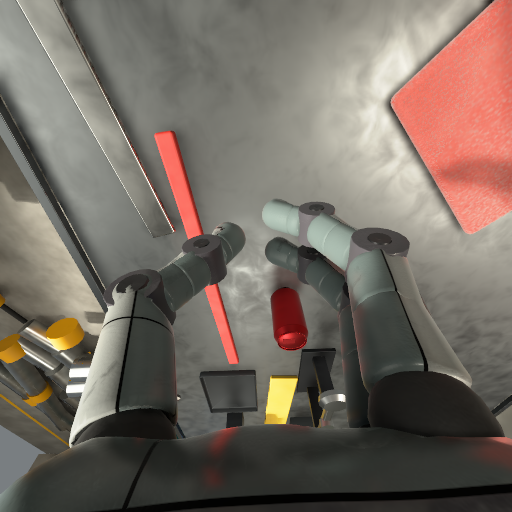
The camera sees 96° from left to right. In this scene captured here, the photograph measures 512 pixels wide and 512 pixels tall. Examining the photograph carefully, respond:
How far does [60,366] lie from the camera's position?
1.96 metres

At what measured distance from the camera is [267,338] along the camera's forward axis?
2.117 feet

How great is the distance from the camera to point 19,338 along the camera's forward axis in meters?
1.78

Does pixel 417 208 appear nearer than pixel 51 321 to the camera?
Yes

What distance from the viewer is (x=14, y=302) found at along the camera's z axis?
1.71 meters

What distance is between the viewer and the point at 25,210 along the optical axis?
130.8 cm

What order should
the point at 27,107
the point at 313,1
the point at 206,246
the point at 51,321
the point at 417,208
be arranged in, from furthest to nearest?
1. the point at 51,321
2. the point at 417,208
3. the point at 27,107
4. the point at 313,1
5. the point at 206,246

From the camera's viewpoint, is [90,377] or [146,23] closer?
[90,377]

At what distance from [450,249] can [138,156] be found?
2.077ft

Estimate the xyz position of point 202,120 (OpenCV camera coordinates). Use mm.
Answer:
(-81, -206, 345)

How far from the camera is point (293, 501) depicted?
24 mm

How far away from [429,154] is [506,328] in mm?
629

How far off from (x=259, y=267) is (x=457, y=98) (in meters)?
0.41

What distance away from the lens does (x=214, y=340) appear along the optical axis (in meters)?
0.65

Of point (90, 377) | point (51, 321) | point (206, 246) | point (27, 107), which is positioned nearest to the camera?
point (90, 377)

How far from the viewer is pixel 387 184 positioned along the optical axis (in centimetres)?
40.5

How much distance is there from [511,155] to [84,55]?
637 mm

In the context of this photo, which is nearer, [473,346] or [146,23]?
[146,23]

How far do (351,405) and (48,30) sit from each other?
0.48 meters

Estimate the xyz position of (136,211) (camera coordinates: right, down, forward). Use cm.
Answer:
(-22.3, -8.3, 42.5)

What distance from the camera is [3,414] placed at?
2743mm

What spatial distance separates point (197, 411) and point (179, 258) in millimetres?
1027

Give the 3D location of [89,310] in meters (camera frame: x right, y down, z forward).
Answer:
(-1.298, 0.425, 1.773)
